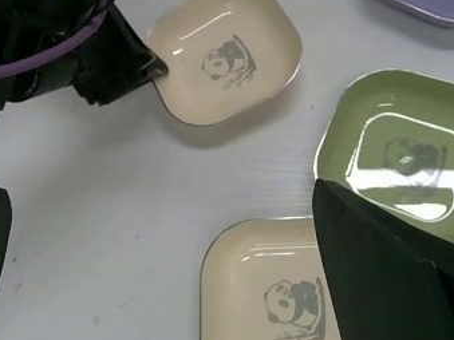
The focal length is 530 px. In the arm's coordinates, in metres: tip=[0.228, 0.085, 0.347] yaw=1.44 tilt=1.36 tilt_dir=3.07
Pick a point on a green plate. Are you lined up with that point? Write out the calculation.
Green plate: at (425, 146)
Where the gripper would land if lowered straight down: (282, 326)
Error right in the picture ≈ 0.138 m
Error up in the picture ≈ 0.141 m
Picture right, in the arm's axes = (cos(yaw), sin(yaw)) = (cos(1.44), sin(1.44)) = (0.130, 0.991)
Picture up, in the arm's axes = (-sin(yaw), cos(yaw)) = (-0.991, 0.130)
Move = error right × picture right + error up × picture up = 0.138 × (0.130, 0.991) + 0.141 × (-0.991, 0.130) = (-0.122, 0.155) m
Goal = tip + move = (0.228, 0.085) + (-0.122, 0.155) = (0.106, 0.240) m
Length of the move = √((-0.122)² + 0.155²) = 0.197 m
Lined up (within 0.02 m)? 0.197 ≥ 0.02, so no
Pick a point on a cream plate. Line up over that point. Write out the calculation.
Cream plate: at (271, 337)
Where the gripper would land if lowered straight down: (282, 326)
Error right in the picture ≈ -0.010 m
Error up in the picture ≈ -0.008 m
Picture right, in the arm's axes = (cos(yaw), sin(yaw)) = (cos(1.44), sin(1.44)) = (0.130, 0.991)
Picture up, in the arm's axes = (-sin(yaw), cos(yaw)) = (-0.991, 0.130)
Move = error right × picture right + error up × picture up = -0.010 × (0.130, 0.991) + (-0.008) × (-0.991, 0.130) = (0.007, -0.011) m
Goal = tip + move = (0.228, 0.085) + (0.007, -0.011) = (0.235, 0.074) m
Length of the move = √(0.007² + (-0.011)²) = 0.013 m
Lined up before moving (within 0.02 m)? 0.013 < 0.02, so yes
